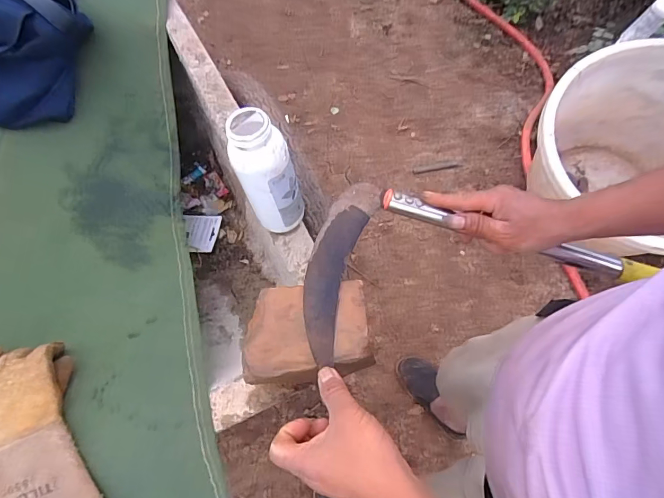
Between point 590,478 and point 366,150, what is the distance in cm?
136.0

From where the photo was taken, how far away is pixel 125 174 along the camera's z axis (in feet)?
2.71

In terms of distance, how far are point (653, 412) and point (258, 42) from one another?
1.87 metres

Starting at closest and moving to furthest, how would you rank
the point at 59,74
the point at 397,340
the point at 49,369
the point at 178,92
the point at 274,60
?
the point at 49,369, the point at 59,74, the point at 178,92, the point at 397,340, the point at 274,60

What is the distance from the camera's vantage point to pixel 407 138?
1.53 meters

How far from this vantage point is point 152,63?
0.87m

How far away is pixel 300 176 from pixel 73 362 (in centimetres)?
43.1

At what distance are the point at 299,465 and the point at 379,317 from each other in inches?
37.36

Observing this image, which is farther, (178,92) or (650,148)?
(650,148)

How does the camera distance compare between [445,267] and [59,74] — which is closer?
[59,74]

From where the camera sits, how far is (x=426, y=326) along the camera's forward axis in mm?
1276

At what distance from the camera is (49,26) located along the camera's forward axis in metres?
0.74

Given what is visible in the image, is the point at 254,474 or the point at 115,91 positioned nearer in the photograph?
the point at 115,91

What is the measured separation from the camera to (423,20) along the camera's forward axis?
5.816 ft

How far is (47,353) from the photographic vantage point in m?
0.49

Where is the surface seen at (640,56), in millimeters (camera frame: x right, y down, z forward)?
(768, -480, 1057)

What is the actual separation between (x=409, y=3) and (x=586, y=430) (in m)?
1.92

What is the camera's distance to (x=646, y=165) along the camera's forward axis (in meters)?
1.32

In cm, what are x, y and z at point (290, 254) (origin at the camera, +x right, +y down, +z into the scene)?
(-5.8, 0.8, 56.3)

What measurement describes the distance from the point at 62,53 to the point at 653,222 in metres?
0.96

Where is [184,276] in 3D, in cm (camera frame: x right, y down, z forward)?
(-25.8, 4.7, 70.9)

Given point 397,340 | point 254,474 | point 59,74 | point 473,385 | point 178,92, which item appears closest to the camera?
point 473,385

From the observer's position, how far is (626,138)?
51.39 inches
